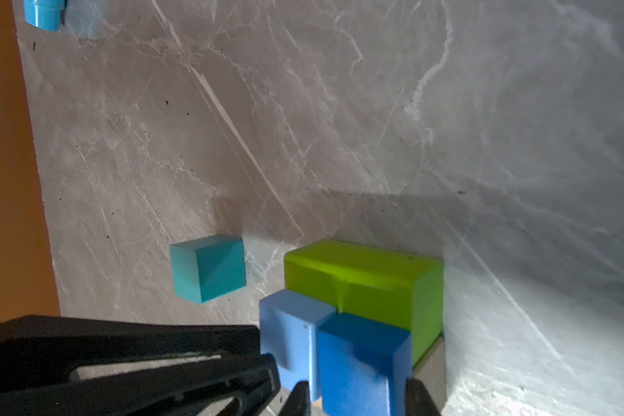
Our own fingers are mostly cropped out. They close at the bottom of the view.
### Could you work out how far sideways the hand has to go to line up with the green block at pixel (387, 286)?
1.1 cm right

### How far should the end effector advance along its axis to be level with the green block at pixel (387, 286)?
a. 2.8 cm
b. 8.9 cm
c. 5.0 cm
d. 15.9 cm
a

